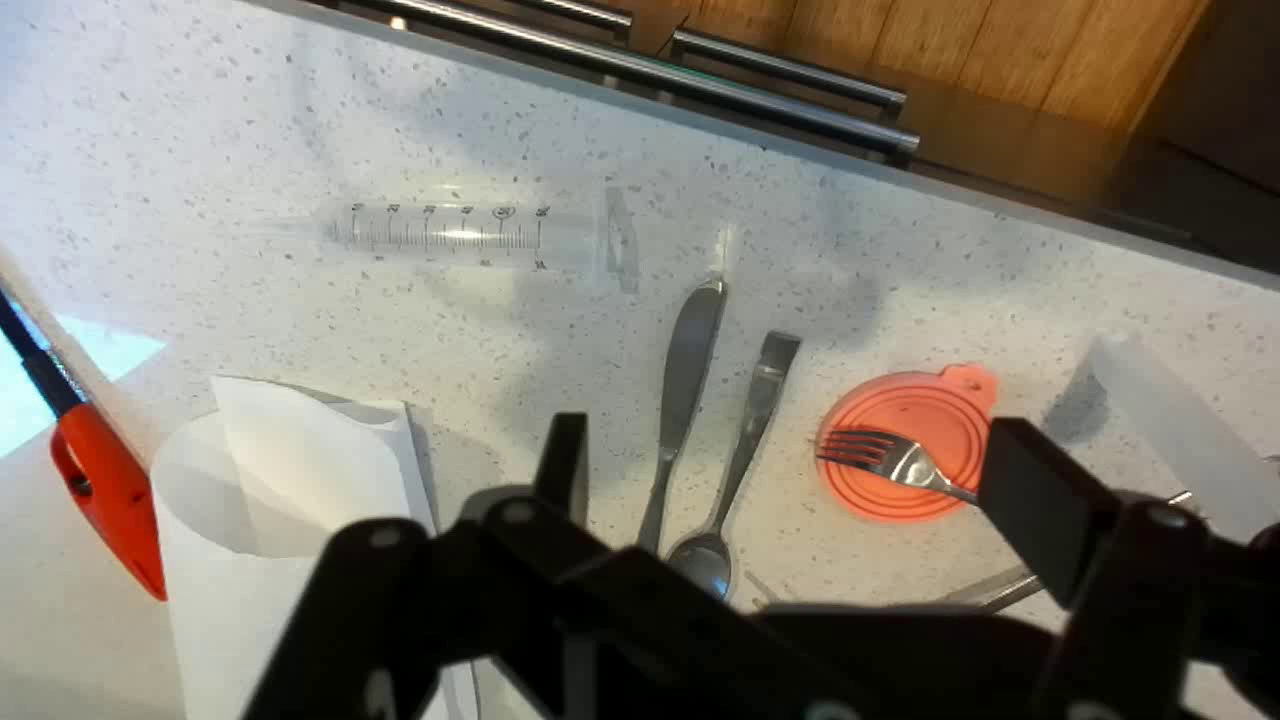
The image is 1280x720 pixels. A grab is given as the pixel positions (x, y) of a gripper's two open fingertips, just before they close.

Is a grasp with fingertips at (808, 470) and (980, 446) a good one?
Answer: Yes

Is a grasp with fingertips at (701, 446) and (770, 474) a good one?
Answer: Yes

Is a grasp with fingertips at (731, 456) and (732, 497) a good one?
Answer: No

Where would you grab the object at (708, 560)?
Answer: [[706, 471], [757, 482]]

